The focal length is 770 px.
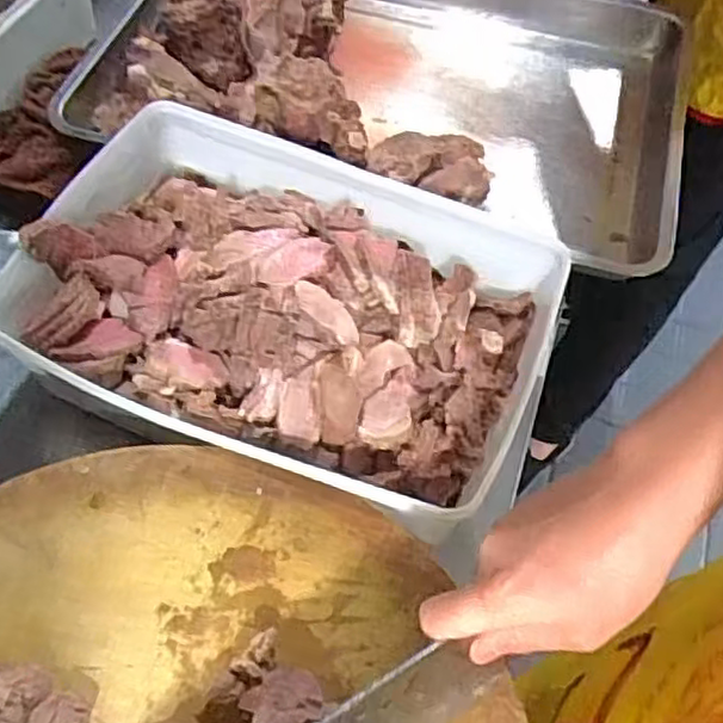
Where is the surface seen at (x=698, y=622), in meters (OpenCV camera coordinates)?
(0.165, 0.128, 0.378)

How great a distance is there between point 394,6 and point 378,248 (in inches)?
17.94

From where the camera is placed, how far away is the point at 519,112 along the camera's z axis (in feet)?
2.723

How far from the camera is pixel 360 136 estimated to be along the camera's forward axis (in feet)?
2.484

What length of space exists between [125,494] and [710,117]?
79.2cm

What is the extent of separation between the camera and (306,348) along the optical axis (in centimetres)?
54.5

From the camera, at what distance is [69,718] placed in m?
0.402

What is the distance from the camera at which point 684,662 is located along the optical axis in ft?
1.221

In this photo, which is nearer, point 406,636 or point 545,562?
point 545,562

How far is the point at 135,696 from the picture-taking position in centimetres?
42.5

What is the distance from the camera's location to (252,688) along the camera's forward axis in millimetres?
415

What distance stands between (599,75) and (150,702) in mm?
780

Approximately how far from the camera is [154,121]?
64.7cm

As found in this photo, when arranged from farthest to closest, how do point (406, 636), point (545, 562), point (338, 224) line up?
point (338, 224)
point (406, 636)
point (545, 562)

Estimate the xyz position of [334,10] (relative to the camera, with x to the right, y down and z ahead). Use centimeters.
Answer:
(-2.8, -36.5, 79.9)

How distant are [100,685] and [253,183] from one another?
42.3 cm

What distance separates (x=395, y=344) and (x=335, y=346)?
0.140ft

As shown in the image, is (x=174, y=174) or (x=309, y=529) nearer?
(x=309, y=529)

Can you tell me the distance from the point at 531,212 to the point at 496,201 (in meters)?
0.035

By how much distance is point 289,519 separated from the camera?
48.1cm

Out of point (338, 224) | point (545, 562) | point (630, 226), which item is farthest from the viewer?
point (630, 226)

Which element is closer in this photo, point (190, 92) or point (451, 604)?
point (451, 604)

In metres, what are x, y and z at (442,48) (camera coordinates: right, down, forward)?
(0.092, -0.360, 0.886)
